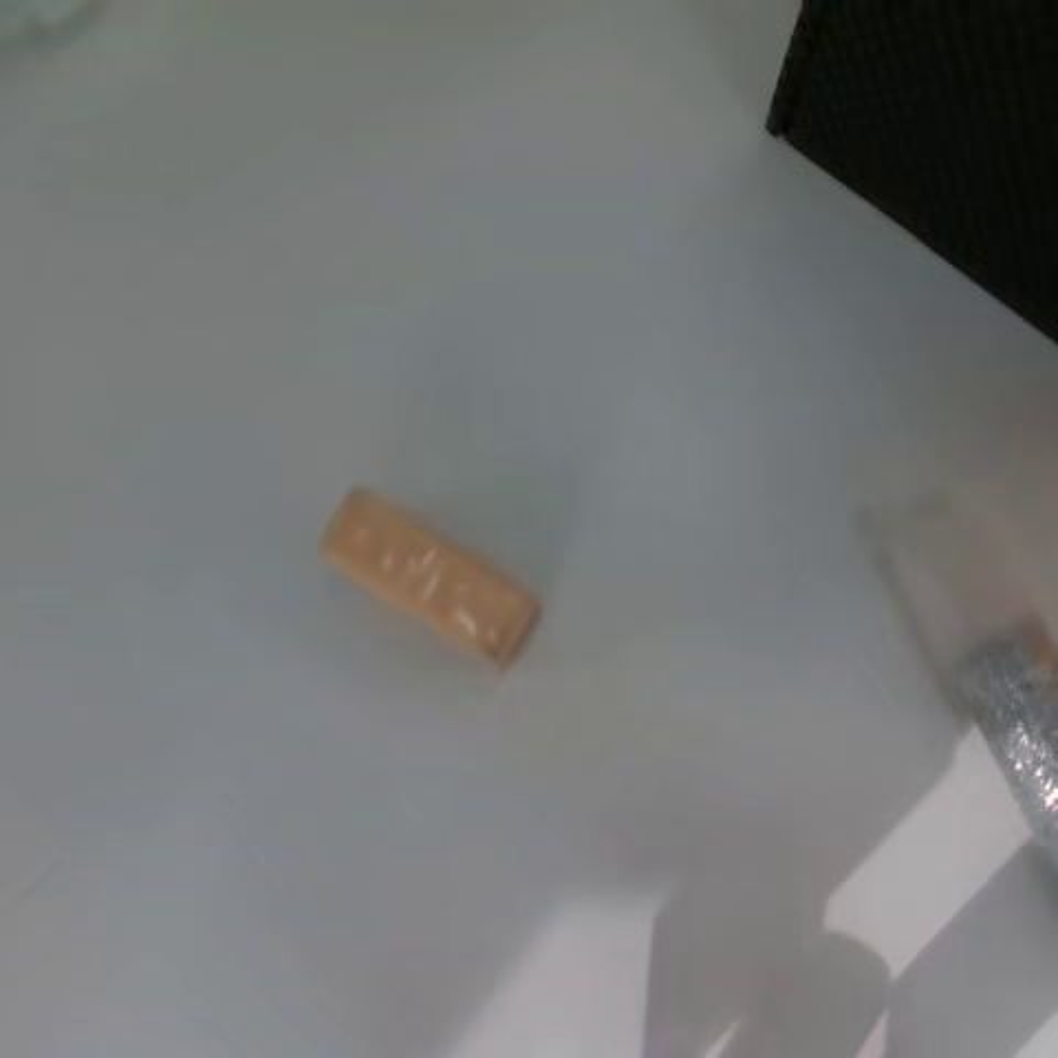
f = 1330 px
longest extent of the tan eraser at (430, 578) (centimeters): 3.3
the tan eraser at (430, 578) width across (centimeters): 1.2
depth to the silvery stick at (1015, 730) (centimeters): 19.1
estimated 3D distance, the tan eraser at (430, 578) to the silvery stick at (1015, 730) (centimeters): 8.5
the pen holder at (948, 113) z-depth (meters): 0.175
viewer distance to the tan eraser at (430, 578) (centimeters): 19.4
